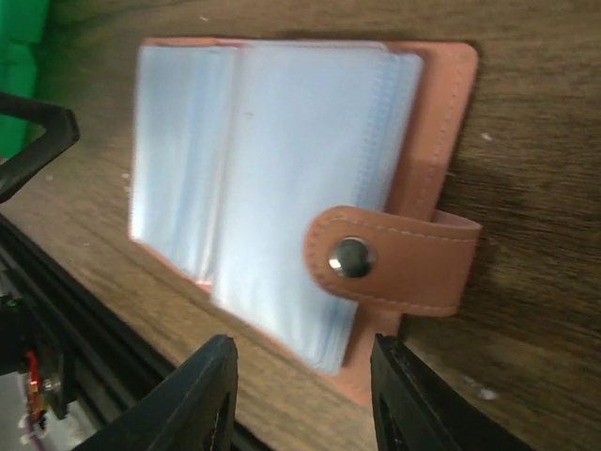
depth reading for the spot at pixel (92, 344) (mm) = 268
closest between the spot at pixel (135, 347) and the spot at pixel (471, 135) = spot at pixel (471, 135)
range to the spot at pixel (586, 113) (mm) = 77
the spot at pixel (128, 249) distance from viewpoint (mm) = 219
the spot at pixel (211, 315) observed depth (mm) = 168
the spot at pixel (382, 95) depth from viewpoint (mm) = 95
